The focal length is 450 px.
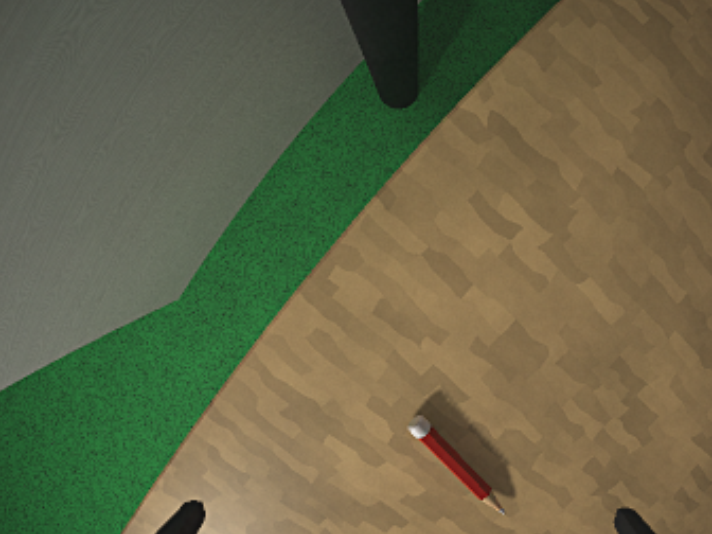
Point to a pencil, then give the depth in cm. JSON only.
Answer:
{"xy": [452, 460], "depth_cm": 22.7}

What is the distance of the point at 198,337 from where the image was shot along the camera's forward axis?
1.125m

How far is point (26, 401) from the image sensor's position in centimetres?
127.3

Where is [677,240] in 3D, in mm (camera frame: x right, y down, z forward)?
(173, -19, 202)

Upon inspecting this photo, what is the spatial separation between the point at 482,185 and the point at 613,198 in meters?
0.070

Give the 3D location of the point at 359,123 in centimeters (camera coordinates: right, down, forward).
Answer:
(0.3, -32.4, 99.0)

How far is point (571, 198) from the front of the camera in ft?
0.683

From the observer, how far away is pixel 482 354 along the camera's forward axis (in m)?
0.226

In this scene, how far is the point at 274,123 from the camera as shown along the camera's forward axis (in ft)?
2.779

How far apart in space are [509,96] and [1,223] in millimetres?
462

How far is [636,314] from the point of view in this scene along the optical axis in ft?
0.692

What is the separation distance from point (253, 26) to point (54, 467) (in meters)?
1.627

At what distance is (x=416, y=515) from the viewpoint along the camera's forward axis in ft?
0.810

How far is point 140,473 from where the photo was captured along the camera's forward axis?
1.235 m
